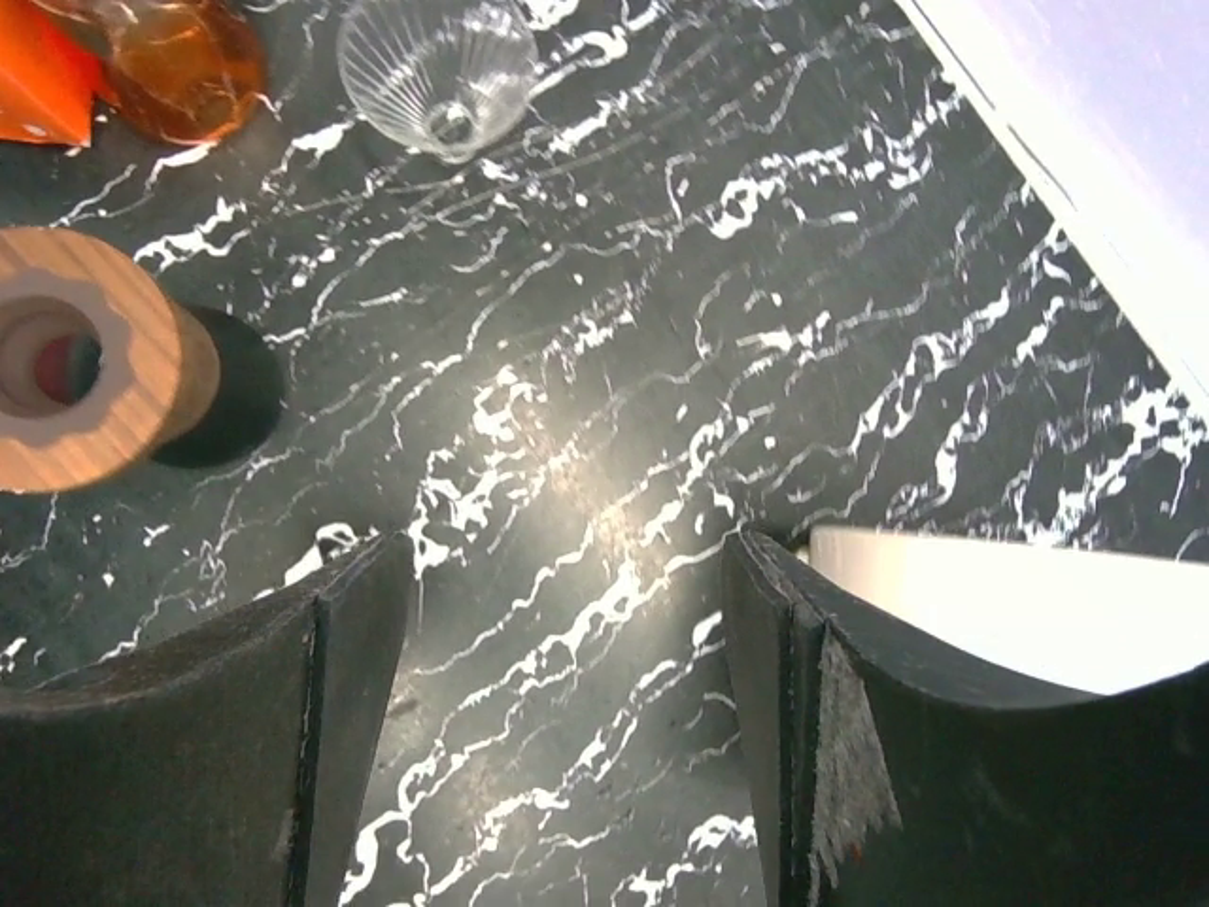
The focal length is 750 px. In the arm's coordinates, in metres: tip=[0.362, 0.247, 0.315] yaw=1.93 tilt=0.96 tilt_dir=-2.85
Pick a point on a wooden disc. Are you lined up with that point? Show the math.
Wooden disc: pixel (65, 282)
Where the gripper would land if lowered vertically: (522, 527)
Gap right in the image ~ -0.177 m
Gap up in the image ~ 0.092 m
Image right, in the arm's axes = (cos(yaw), sin(yaw)) = (cos(1.93), sin(1.93)) = (-0.352, 0.936)
Image up, in the arm's axes = (-sin(yaw), cos(yaw)) = (-0.936, -0.352)
Move = gap right * image right + gap up * image up = -0.177 * (-0.352, 0.936) + 0.092 * (-0.936, -0.352) = (-0.024, -0.198) m
Goal = tip + move = (0.362, 0.247) + (-0.024, -0.198) = (0.338, 0.049) m
Length of the move = sqrt((-0.024)**2 + (-0.198)**2) = 0.199 m
Lined up (within 0.02 m)? 0.199 >= 0.02, so no
